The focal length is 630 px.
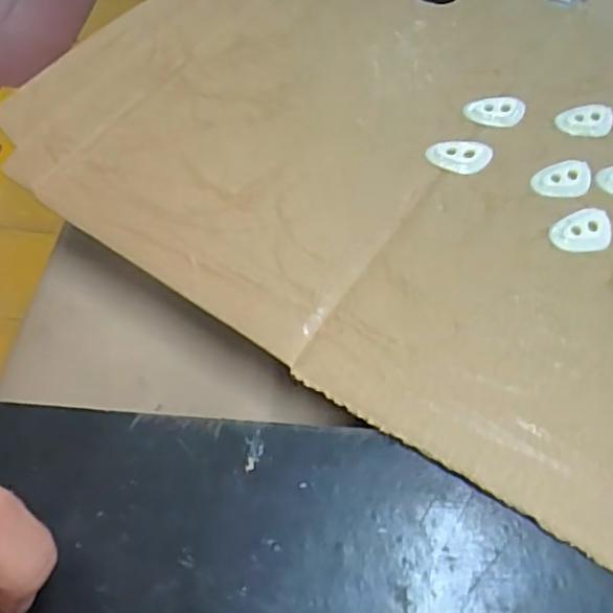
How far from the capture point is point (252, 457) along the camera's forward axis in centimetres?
18.9

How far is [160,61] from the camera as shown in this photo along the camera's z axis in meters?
0.270

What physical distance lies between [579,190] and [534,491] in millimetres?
122

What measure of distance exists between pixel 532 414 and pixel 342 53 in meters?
0.177

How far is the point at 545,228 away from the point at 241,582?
0.160 meters

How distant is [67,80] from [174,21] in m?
0.058

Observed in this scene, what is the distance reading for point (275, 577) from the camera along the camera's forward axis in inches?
6.80

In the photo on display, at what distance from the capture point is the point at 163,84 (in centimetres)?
26.3

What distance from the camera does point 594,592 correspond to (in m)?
0.171

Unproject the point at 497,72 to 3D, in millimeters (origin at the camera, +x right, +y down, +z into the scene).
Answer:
(85, -105, 284)

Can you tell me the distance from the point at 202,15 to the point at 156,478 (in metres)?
0.212

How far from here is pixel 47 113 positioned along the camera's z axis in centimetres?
25.3

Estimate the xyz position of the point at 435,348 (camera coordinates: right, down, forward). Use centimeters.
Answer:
(4.2, 1.4, 20.8)

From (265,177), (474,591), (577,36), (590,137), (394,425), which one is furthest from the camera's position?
(577,36)

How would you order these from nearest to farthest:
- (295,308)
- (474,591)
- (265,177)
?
(474,591) < (295,308) < (265,177)

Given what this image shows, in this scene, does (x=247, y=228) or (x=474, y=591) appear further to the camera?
(x=247, y=228)

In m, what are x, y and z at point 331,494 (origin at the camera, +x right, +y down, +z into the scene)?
(0.007, 0.055, 0.185)

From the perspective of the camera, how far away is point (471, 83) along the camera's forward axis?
27.7 cm

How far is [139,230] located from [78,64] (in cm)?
9.3

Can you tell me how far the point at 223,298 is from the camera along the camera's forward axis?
0.700 ft

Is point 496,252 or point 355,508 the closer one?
point 355,508

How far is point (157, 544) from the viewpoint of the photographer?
0.176m

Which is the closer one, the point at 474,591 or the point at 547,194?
the point at 474,591
